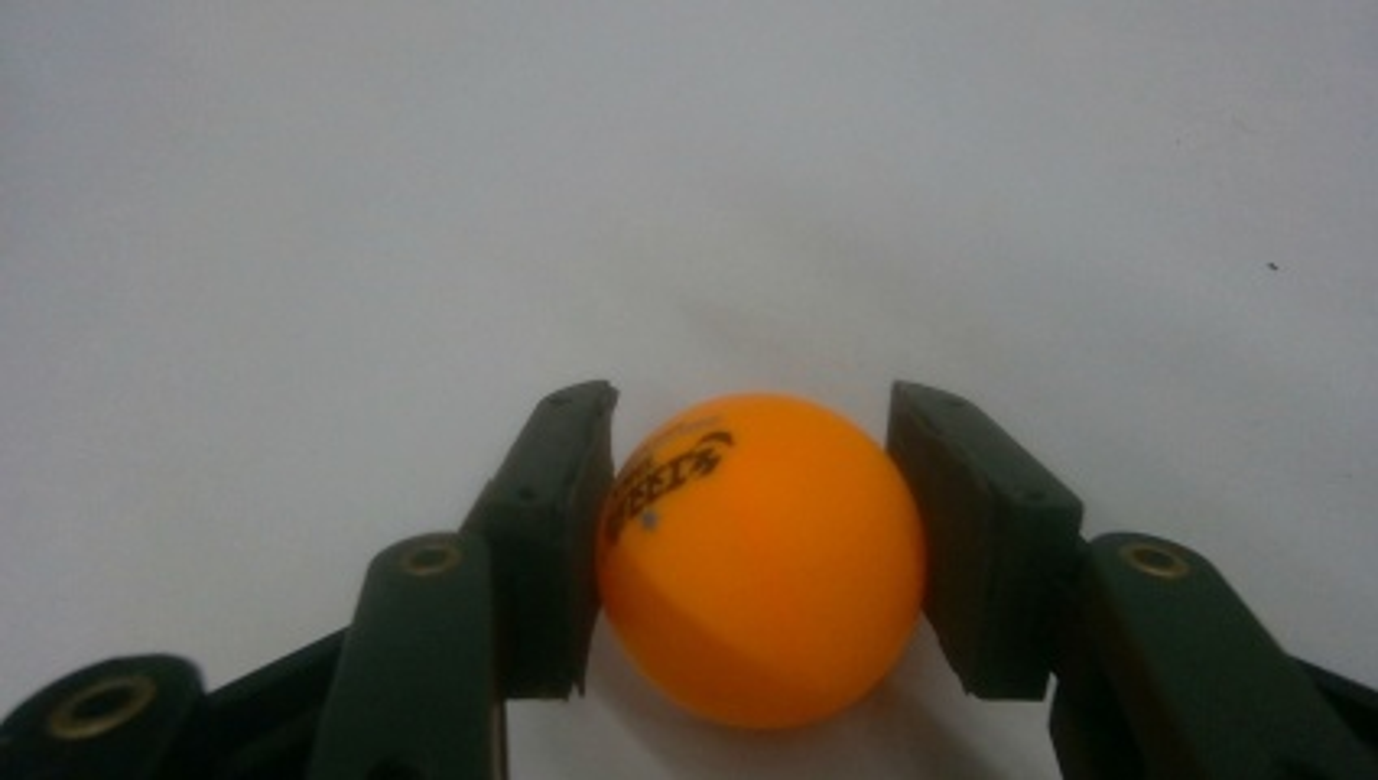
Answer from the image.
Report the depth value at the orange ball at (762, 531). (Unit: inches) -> 2.8 inches
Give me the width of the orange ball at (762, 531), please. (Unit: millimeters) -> 36 millimeters
